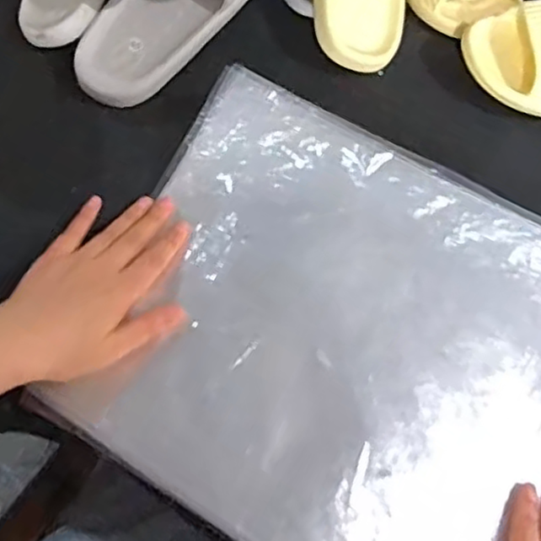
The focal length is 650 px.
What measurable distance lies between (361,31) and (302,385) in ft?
1.05

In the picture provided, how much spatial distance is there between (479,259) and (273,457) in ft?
0.68

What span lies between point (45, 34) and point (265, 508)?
0.43m

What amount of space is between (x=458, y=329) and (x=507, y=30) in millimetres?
278

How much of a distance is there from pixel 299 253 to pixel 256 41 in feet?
0.77

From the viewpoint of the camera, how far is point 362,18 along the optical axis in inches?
22.82

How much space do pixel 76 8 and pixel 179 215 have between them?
8.96 inches

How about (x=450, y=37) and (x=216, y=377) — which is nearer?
(x=216, y=377)

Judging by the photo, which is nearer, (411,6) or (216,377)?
(216,377)

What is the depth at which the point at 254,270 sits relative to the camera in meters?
0.51

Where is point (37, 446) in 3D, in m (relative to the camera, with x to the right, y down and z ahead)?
(-0.420, 0.307, 1.215)

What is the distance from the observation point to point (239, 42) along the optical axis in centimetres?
61.1

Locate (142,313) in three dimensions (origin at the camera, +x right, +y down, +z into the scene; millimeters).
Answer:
(-93, 29, 480)

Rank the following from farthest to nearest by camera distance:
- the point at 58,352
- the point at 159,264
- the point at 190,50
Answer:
the point at 190,50
the point at 159,264
the point at 58,352

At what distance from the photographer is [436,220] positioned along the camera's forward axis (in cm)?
50.4

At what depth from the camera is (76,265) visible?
47.7 centimetres

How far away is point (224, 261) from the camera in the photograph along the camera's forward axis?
0.51m

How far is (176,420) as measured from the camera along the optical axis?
18.09 inches

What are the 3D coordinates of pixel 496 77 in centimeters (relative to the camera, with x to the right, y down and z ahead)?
(20.2, -17.4, 57.7)

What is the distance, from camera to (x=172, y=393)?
1.528 ft

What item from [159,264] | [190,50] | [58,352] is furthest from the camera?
[190,50]

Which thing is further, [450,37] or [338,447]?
[450,37]

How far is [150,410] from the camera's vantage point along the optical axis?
18.06 inches
